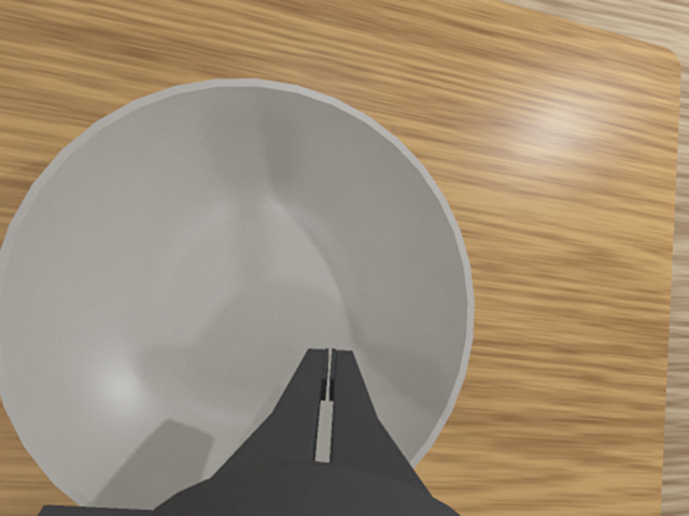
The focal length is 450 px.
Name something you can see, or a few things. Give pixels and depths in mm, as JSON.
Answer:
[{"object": "bowl", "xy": [223, 286], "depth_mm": 196}]

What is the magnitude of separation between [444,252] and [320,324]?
0.064m

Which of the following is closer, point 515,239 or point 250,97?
point 250,97

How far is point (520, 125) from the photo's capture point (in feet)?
0.781

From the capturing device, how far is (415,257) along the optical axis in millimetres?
196

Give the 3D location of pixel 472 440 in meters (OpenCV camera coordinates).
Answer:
(0.063, 0.090, 0.220)

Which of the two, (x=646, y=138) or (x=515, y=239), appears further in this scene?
(x=646, y=138)

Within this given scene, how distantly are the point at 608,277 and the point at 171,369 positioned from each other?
0.227m

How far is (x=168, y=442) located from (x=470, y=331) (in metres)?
0.128

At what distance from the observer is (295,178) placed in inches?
7.81

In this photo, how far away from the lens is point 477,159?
231 millimetres

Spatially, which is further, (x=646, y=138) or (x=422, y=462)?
(x=646, y=138)

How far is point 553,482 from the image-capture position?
22.8 centimetres

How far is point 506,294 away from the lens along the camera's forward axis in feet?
0.753

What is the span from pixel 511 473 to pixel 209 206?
0.642 ft

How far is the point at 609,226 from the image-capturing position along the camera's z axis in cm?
24.6

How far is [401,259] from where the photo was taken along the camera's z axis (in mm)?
200

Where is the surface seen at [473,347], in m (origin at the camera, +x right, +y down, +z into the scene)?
(0.064, 0.045, 0.224)
